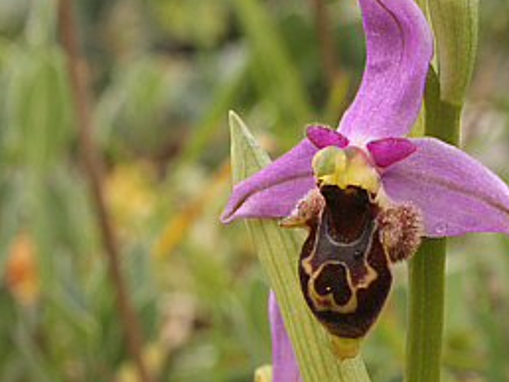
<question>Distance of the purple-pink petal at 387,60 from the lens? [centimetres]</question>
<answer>12.1 centimetres</answer>
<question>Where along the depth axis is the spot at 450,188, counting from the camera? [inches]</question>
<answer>4.7 inches</answer>
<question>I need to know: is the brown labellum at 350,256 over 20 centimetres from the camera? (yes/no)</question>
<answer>no</answer>
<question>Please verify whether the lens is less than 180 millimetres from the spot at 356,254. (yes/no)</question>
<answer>yes</answer>
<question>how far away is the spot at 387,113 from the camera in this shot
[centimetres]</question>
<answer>12.2 centimetres</answer>
